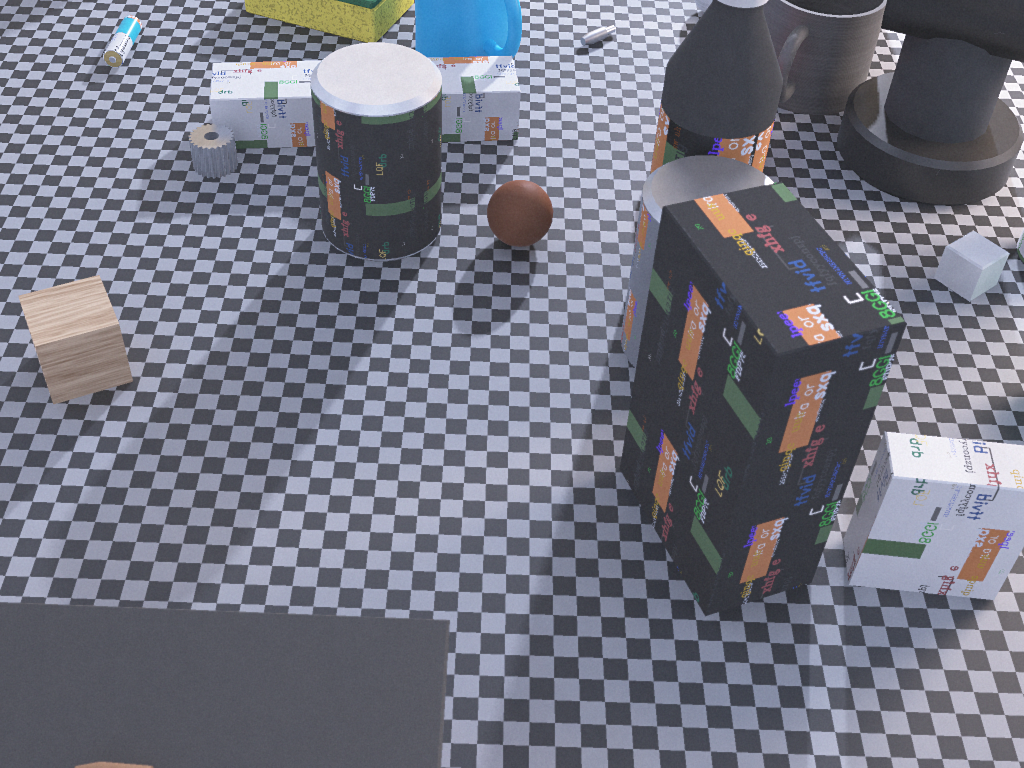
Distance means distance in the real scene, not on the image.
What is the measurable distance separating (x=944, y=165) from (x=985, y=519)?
31.9 centimetres

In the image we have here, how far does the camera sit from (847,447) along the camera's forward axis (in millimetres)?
521

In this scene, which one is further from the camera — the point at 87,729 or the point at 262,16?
the point at 262,16

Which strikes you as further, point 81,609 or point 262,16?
point 262,16

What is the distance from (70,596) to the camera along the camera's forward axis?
1.874 ft

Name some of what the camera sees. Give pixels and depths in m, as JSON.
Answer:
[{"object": "ball", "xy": [520, 213], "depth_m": 0.736}, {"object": "gear", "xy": [213, 150], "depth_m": 0.788}]

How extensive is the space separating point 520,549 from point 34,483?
0.245 meters

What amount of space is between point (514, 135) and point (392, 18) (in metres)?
0.173

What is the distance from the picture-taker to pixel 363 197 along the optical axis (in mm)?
712

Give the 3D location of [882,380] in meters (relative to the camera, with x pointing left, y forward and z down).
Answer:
(-0.149, 0.496, -0.001)

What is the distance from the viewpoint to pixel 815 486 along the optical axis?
1.751 ft

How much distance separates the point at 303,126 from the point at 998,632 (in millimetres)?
523

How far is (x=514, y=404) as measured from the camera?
26.40 inches

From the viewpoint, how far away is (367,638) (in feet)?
1.383

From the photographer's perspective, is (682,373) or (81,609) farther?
(682,373)

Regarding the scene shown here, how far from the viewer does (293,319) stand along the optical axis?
710mm

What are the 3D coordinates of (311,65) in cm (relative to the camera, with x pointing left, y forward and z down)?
(13.5, 83.0, -21.4)

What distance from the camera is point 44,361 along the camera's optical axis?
63.4 cm
